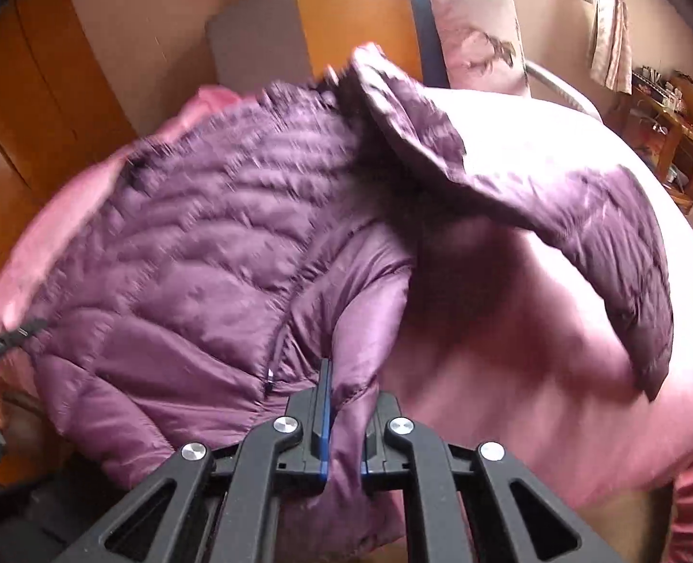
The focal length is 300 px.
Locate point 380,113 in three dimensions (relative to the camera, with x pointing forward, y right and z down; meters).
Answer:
(0.164, 0.022, -0.107)

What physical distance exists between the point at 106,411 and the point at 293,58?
113.5 centimetres

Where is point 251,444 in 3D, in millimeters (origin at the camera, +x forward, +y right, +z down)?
(64, -25, 42)

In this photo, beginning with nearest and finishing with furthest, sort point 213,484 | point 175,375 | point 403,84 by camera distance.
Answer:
1. point 213,484
2. point 175,375
3. point 403,84

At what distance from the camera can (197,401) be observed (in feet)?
0.49

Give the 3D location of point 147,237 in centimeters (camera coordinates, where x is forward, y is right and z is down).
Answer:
(24.0, -19.7, -4.6)

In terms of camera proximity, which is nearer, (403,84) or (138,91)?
(403,84)

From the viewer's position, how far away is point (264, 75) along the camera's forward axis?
0.87m

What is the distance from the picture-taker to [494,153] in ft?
0.92

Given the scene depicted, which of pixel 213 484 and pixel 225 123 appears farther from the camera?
pixel 225 123

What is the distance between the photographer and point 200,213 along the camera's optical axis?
0.802ft

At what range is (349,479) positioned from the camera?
0.08m

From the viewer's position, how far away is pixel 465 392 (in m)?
0.14

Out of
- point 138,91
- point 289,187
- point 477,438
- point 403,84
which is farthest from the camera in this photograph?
point 138,91

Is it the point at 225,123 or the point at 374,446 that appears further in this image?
the point at 225,123

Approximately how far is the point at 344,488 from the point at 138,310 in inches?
7.75

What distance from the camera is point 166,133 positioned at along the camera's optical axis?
2.148 feet

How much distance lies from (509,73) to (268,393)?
1.08 metres

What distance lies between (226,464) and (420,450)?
0.170 ft

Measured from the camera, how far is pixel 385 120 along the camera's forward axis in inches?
6.41

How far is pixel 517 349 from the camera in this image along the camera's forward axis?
0.459ft

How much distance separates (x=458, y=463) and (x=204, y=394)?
0.470 ft

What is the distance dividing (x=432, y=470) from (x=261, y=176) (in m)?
0.27
